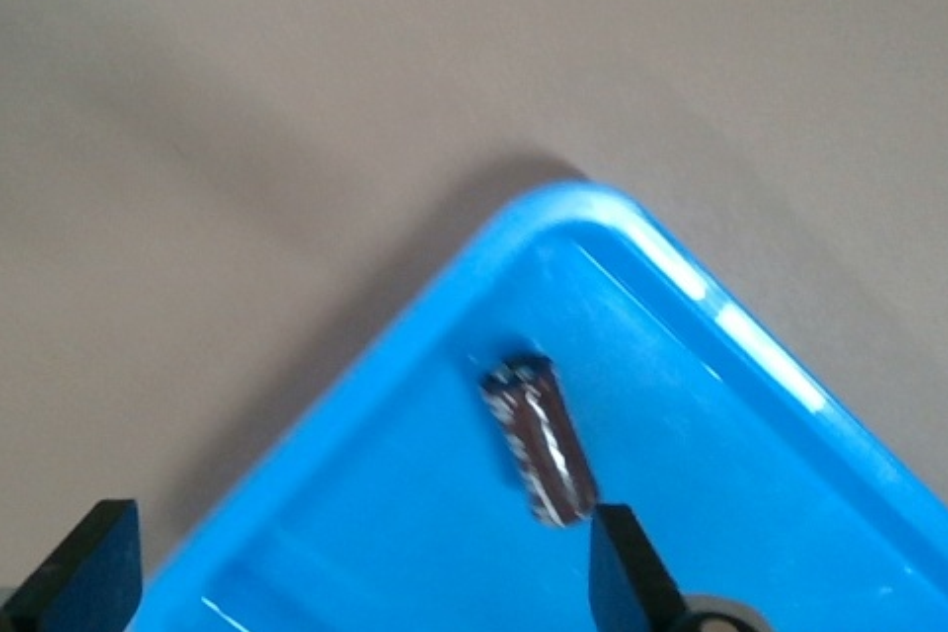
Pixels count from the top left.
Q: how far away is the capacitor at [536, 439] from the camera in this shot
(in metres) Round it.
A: 0.28 m
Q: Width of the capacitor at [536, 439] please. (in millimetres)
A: 25 mm
